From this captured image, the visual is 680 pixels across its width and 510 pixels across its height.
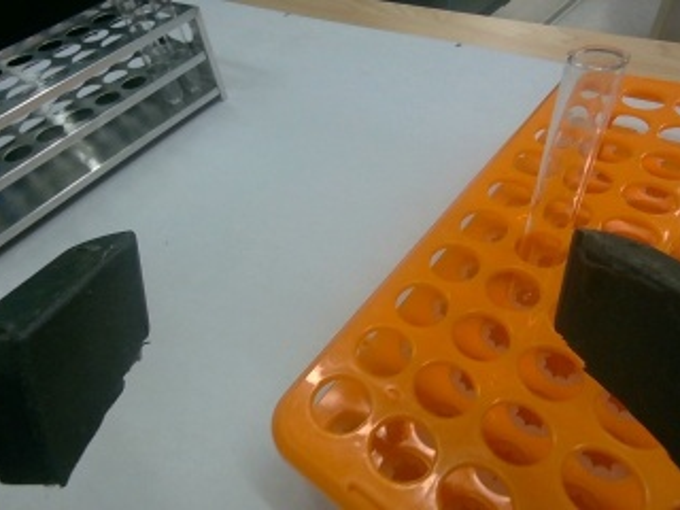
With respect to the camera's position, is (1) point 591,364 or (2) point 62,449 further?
(1) point 591,364

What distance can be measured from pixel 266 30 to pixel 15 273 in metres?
0.325

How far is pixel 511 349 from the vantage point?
0.483ft

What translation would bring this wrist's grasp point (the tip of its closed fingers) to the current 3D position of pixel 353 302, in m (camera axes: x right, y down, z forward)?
(0.003, 0.017, 0.114)

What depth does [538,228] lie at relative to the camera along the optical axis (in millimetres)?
177

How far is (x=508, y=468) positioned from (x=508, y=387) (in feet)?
0.076

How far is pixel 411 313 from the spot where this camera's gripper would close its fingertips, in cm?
5.7

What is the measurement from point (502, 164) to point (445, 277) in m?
0.067

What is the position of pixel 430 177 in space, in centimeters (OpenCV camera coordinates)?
(5.4, -4.7, 28.1)

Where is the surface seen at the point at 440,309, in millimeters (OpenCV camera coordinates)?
(35, 19, 164)

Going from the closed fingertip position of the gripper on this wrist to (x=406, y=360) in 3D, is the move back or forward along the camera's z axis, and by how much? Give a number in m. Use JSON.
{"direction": "forward", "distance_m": 0.038}

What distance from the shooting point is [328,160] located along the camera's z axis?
30.5 centimetres

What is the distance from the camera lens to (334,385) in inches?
5.84

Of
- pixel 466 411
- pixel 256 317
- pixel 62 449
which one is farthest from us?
pixel 256 317

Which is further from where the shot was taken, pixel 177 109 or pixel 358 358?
pixel 177 109

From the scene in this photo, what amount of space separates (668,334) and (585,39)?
420mm

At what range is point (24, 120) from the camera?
0.287m

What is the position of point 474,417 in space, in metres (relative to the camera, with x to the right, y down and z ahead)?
(0.039, 0.047, 0.134)

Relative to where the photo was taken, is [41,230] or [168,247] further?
[41,230]

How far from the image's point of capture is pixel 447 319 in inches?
6.19

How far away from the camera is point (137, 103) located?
317mm

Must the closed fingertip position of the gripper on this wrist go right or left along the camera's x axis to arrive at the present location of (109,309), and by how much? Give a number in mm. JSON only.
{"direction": "left", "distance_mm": 43}

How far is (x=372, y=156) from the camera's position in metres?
0.302

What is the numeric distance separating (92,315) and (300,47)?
404 mm

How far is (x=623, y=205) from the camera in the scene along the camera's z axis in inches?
7.12

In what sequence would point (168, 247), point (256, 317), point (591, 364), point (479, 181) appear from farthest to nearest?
1. point (168, 247)
2. point (256, 317)
3. point (479, 181)
4. point (591, 364)

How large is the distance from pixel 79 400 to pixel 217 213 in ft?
0.733
